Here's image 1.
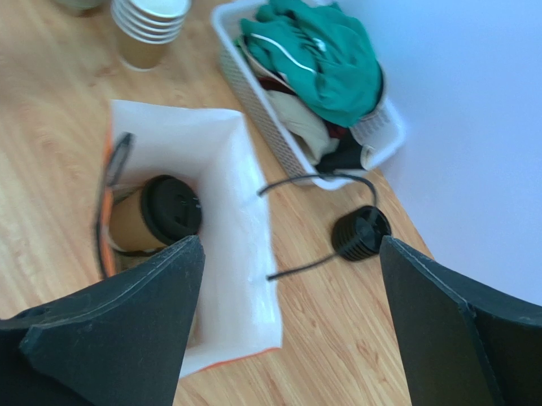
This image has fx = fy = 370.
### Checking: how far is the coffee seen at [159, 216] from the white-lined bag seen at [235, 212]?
Best guess: 9.8 cm.

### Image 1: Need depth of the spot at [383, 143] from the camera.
Around 69.5 cm.

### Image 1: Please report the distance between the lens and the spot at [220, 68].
About 66.3 cm.

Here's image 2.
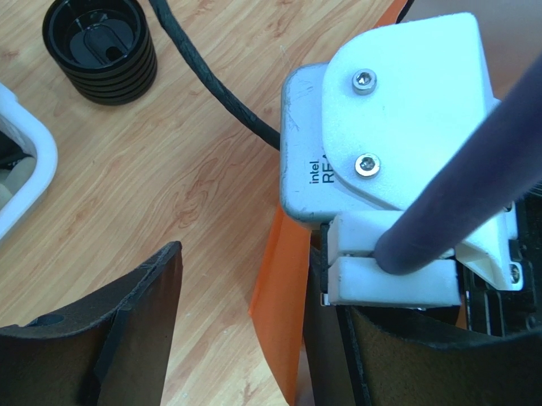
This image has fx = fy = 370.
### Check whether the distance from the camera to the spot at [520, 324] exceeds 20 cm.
Nope.

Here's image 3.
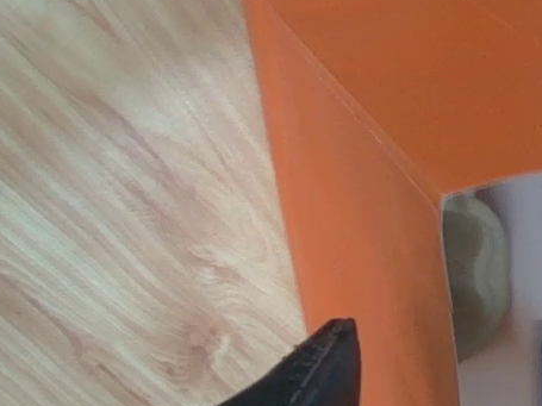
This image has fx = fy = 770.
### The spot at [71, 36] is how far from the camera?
Its depth is about 37.0 cm.

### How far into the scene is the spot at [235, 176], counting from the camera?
Somewhere near 40.3 cm.

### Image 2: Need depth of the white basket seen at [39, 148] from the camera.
Approximately 25.5 cm.

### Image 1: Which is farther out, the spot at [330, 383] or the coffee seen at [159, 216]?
The spot at [330, 383] is further away.

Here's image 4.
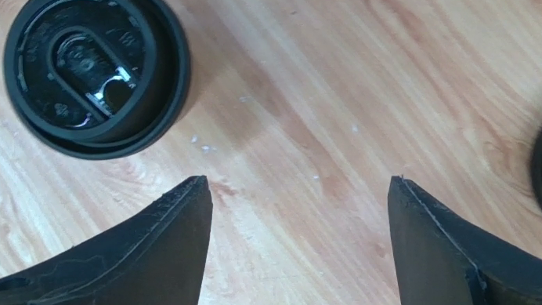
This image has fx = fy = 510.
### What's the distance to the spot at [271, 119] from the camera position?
Its depth is about 33.0 cm.

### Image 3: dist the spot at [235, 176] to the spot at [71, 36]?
Around 9.7 cm.

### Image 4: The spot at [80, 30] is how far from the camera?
Depth: 22.9 cm.

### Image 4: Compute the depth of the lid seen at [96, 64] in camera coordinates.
Looks like 23.1 cm.

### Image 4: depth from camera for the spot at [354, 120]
32.7 cm from the camera.

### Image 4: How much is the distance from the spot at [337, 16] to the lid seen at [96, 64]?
The distance is about 16.1 cm.

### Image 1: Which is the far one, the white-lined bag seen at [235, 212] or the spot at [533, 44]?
The spot at [533, 44], by depth.

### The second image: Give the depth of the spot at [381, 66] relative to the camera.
The camera is 9.1 cm from the spot at [381, 66].

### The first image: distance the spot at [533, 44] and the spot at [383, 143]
I'd say 28.1 cm.

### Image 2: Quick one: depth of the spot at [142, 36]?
That's 31.3 cm.

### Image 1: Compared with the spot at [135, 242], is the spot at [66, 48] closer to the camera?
Nope.

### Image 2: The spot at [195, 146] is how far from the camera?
It's roughly 38.6 cm from the lens.

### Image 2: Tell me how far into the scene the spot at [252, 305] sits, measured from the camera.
Looks like 35.6 cm.

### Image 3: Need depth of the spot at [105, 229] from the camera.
I'd say 40.5 cm.

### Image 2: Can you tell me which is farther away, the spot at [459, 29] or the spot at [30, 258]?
The spot at [30, 258] is farther.

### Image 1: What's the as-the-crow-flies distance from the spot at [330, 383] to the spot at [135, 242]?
Just about 38.1 cm.

